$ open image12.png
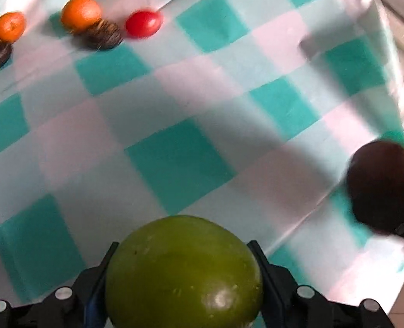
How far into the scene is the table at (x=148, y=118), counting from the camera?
approximately 16.3 cm
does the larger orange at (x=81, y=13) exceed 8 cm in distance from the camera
yes
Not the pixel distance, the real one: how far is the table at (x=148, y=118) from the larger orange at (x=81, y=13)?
approximately 13.3 cm
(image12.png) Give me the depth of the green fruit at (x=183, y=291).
approximately 6.6 cm
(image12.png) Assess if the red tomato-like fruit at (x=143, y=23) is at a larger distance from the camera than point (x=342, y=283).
yes
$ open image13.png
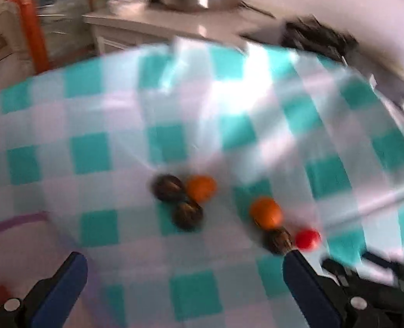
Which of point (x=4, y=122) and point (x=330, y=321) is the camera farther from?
point (x=4, y=122)
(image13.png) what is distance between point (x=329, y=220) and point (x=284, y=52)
approximately 30.4 cm
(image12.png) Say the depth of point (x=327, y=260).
approximately 14.3 cm
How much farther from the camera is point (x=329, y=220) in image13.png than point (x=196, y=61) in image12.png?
9.6 cm
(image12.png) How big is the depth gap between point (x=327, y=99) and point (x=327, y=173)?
approximately 3.7 cm
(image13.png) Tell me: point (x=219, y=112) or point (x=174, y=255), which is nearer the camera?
point (x=174, y=255)
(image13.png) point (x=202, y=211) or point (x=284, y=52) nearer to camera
point (x=202, y=211)
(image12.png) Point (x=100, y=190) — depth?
approximately 13.4 cm
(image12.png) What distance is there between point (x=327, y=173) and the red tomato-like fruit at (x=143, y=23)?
approximately 20.7 cm
